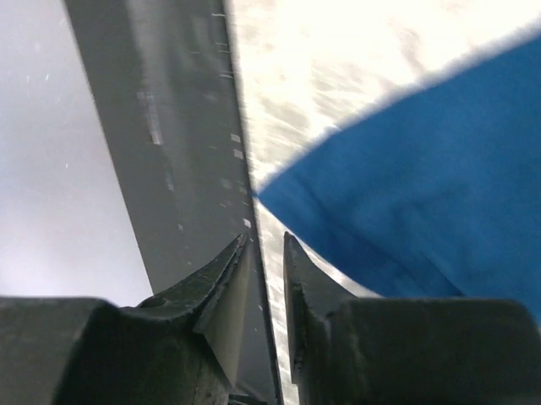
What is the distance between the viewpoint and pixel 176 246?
28.1 centimetres

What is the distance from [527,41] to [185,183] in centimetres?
21.6

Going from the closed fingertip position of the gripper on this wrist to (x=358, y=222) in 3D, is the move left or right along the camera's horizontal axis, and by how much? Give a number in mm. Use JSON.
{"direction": "right", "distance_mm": 57}

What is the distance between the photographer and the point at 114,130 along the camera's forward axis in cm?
25.5

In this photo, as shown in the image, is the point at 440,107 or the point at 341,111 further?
the point at 341,111

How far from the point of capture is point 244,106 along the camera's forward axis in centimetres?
21.3

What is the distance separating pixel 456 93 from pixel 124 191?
249 mm

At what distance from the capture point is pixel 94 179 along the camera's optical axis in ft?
0.942

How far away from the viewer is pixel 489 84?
157 millimetres

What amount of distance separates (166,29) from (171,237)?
157mm

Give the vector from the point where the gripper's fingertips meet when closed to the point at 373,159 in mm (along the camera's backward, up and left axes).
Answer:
(-42, 43, -61)

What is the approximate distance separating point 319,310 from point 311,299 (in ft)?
0.036

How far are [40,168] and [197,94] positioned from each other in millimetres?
199

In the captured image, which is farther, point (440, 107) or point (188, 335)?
point (440, 107)

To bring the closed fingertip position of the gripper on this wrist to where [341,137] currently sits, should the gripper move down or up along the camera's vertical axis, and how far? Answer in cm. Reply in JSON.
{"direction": "up", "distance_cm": 5.6}

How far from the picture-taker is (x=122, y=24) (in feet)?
0.711

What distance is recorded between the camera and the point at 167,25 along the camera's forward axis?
0.207 m

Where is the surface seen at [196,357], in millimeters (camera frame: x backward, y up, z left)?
(-71, -34, 17)

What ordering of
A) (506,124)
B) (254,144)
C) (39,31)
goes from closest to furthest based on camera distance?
(506,124)
(254,144)
(39,31)

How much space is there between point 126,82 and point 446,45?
0.202m

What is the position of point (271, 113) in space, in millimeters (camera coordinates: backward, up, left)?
(-208, 55, 3)

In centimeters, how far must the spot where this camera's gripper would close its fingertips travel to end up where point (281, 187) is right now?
7.9

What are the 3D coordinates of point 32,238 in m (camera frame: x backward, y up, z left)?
(-0.368, -0.042, 0.274)

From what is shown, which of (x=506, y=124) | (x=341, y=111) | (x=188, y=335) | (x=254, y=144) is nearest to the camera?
(x=188, y=335)

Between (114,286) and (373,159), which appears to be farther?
(114,286)

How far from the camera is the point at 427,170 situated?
7.06 inches

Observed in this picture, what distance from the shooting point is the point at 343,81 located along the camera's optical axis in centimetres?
18.4
